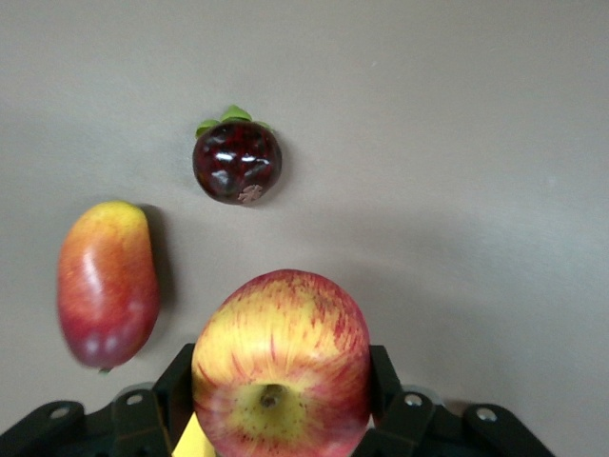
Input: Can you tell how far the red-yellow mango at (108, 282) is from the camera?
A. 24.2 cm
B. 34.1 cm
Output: A. 24.2 cm
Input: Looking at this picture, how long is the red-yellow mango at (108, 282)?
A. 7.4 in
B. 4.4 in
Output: B. 4.4 in
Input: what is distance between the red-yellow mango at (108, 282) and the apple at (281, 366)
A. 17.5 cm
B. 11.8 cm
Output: A. 17.5 cm
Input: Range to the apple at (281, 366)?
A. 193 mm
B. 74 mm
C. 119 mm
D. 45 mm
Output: C. 119 mm
